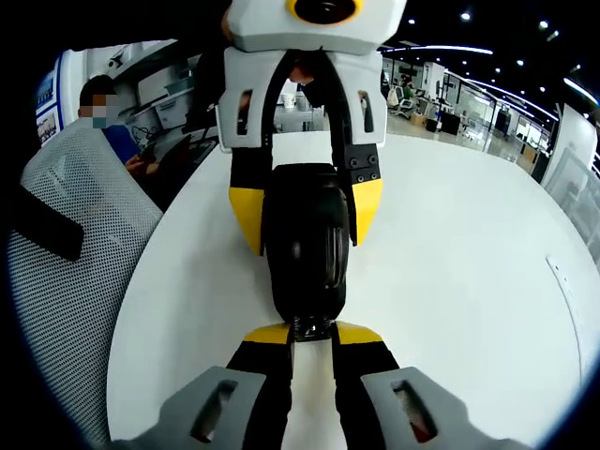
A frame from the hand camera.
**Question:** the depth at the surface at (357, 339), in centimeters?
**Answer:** 8.3 cm

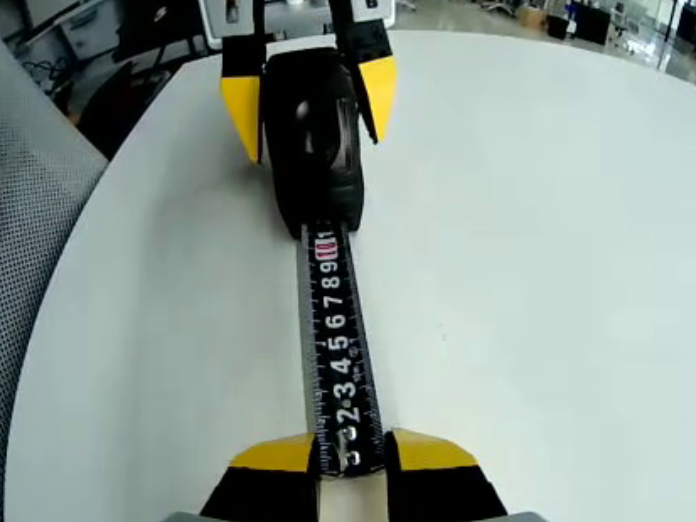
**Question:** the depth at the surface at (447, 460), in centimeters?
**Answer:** 8.3 cm

